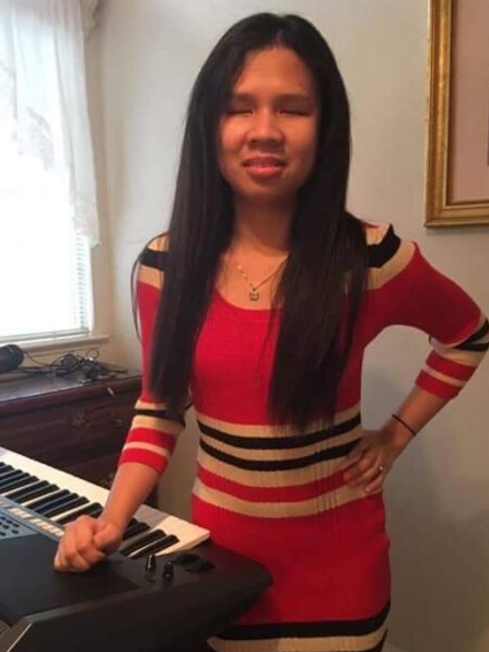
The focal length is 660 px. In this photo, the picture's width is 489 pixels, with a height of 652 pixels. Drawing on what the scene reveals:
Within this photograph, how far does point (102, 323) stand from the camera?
2533mm

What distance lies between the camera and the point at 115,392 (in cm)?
206

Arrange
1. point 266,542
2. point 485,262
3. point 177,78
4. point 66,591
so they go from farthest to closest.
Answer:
point 177,78
point 485,262
point 266,542
point 66,591

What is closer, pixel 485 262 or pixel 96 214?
pixel 485 262

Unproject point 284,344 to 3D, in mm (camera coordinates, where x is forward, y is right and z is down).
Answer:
(896, 55, 25)

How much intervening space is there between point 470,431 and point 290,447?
2.77ft

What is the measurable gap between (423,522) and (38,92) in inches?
69.7

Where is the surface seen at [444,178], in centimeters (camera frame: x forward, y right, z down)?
(156, 47, -34)

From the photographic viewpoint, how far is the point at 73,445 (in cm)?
196

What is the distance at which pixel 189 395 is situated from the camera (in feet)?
3.31

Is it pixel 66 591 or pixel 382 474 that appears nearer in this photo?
pixel 66 591

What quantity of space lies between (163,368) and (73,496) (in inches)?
14.0

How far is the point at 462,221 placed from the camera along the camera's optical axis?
1536 mm

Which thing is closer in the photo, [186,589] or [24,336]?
[186,589]

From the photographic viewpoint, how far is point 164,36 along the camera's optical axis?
2195 mm

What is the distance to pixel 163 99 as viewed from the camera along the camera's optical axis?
2238 millimetres

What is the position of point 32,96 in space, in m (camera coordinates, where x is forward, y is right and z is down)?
(2.15, -0.69, -0.74)

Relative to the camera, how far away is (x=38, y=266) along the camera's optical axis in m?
2.38

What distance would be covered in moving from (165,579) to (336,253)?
0.48m

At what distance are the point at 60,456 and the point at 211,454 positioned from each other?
3.55 ft

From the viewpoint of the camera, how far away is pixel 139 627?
707 millimetres

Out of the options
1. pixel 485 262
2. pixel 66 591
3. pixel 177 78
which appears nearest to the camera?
pixel 66 591

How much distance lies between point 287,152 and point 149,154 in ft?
5.02
